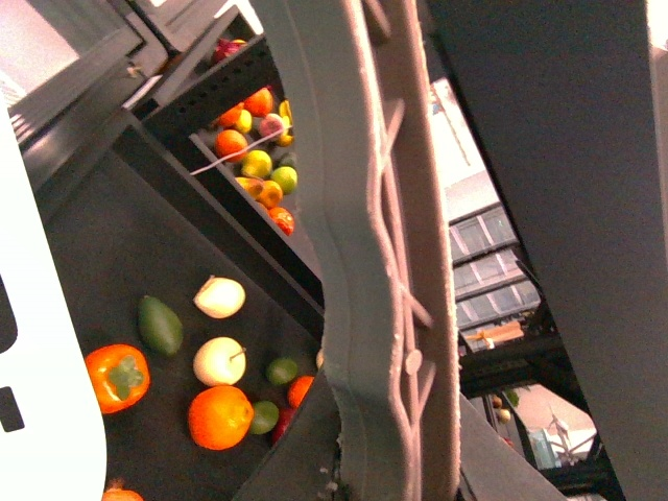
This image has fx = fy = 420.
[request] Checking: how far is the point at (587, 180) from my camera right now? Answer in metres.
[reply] 0.29 metres.
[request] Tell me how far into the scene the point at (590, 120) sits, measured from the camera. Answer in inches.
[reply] 10 inches.
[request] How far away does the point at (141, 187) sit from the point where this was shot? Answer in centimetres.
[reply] 75 centimetres.
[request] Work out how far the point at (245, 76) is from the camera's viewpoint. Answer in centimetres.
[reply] 66 centimetres.
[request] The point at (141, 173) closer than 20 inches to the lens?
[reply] No.
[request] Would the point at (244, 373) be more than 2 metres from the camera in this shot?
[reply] No.
